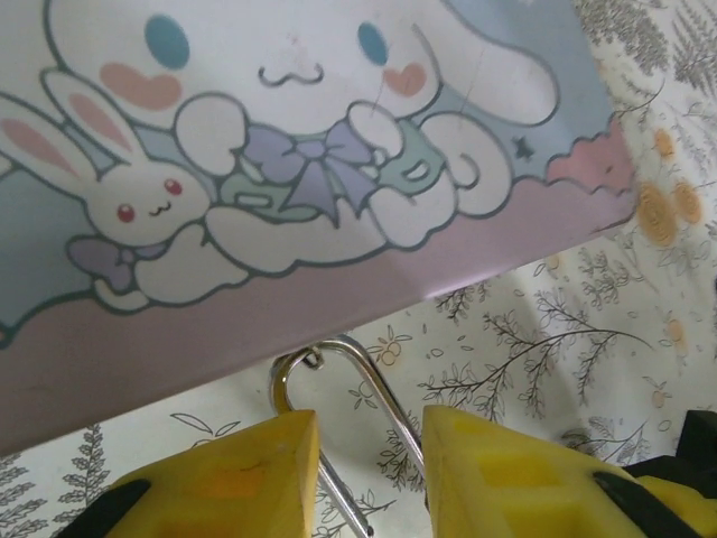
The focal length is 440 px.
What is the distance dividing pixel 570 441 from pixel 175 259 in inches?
7.08

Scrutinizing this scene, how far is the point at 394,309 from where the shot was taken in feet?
0.221

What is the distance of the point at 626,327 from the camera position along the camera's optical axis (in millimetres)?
212

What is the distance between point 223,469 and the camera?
0.235 feet

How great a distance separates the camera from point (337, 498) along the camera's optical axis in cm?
13.0

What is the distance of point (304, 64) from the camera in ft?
0.227

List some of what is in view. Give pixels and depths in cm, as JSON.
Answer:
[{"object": "pale blue tin", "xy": [337, 168], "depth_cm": 6.8}]

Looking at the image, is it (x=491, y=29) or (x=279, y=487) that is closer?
(x=279, y=487)

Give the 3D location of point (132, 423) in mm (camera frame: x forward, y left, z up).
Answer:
(111, 59, -39)

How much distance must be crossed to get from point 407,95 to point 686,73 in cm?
33.4

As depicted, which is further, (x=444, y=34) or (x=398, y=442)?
(x=398, y=442)

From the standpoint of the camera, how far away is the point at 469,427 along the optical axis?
0.260 feet

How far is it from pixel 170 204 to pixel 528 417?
16.0cm

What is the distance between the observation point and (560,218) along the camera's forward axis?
90mm

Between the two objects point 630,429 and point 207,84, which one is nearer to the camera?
point 207,84

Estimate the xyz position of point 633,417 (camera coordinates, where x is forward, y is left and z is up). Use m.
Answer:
(0.199, -0.125, -0.068)

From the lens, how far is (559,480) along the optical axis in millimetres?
62
